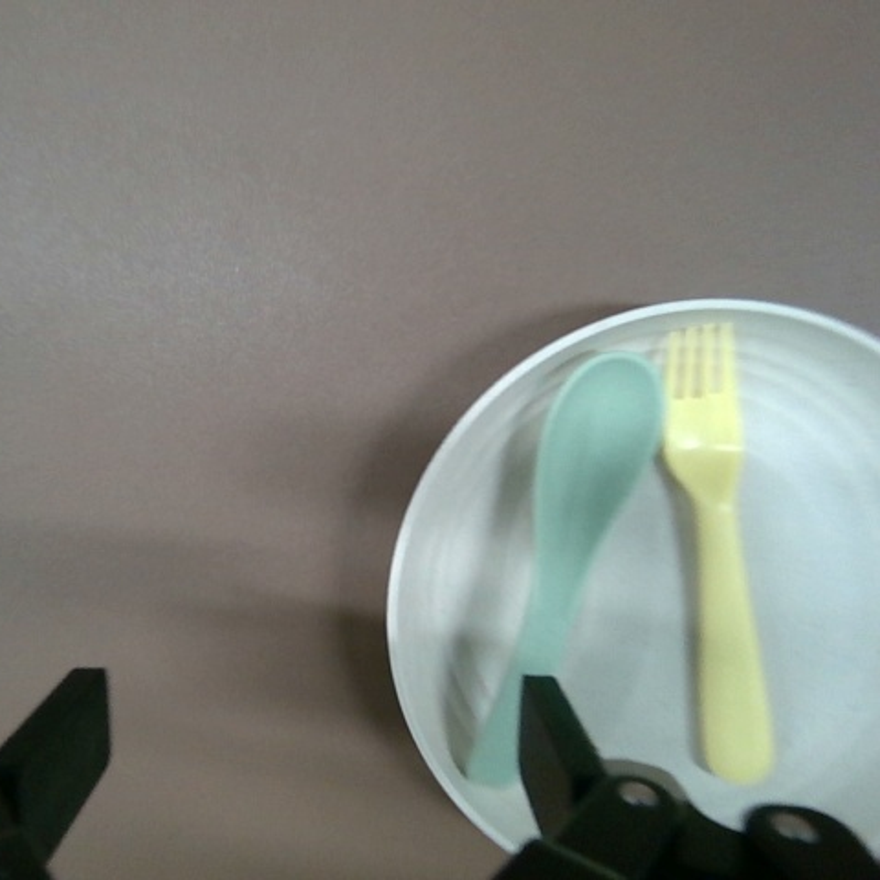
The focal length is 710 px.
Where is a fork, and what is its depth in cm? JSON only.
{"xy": [703, 426], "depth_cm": 23.5}
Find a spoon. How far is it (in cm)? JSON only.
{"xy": [604, 422], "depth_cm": 22.9}
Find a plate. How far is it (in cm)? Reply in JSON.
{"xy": [840, 413], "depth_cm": 23.8}
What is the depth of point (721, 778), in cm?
25.1
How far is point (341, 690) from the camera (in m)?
0.25
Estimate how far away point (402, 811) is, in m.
0.26
